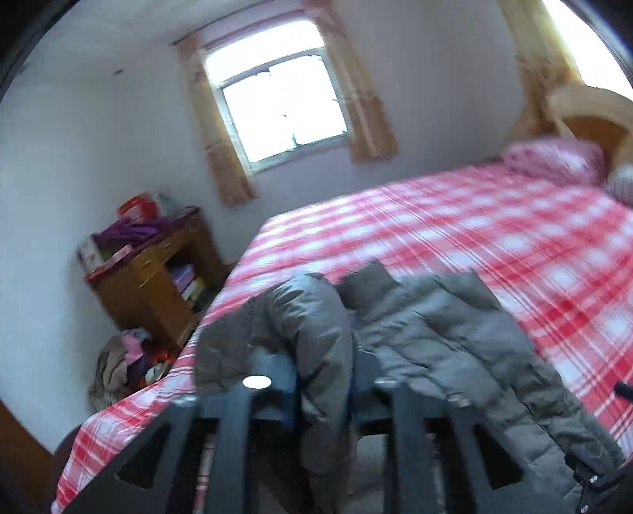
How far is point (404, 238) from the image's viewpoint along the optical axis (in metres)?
0.68

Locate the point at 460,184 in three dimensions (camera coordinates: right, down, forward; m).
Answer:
(0.703, -0.437, 1.007)

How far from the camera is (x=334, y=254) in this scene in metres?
0.73

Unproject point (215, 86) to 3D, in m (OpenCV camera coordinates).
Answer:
(-0.968, -1.725, 1.617)

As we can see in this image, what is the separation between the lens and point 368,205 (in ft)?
3.55

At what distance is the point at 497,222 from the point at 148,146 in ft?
9.34

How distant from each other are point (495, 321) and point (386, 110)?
2.10m

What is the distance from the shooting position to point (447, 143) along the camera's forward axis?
1816mm

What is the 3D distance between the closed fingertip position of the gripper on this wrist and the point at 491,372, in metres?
0.26

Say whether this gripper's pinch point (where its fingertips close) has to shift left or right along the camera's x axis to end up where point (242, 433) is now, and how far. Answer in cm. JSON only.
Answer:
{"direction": "left", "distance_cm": 2.0}

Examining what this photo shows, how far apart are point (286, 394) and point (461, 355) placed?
11.71 inches

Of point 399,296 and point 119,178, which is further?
point 119,178

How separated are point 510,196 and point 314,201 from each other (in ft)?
5.56

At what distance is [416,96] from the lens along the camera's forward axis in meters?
1.64

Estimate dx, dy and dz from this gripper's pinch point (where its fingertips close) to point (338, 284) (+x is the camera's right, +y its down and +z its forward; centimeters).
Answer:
(3.8, -1.0, 35.2)

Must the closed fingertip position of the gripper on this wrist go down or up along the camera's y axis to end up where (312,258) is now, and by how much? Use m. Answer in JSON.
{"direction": "up", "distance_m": 0.075}

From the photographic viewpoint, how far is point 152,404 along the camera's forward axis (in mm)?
378

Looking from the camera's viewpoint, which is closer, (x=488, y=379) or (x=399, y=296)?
(x=488, y=379)

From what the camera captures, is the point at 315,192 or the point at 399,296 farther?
the point at 315,192

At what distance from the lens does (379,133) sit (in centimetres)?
177.0

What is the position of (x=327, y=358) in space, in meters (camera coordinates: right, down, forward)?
(0.003, 0.030, 0.080)

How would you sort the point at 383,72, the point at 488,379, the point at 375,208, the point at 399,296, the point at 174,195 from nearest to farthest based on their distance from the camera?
the point at 488,379 < the point at 399,296 < the point at 375,208 < the point at 383,72 < the point at 174,195

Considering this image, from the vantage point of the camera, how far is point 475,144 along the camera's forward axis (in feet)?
5.83

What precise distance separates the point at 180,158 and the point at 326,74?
1606mm

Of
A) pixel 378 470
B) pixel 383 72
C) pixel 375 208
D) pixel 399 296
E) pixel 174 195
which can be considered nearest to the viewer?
pixel 378 470

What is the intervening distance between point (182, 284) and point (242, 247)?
77.8cm

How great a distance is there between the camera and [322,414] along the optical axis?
71mm
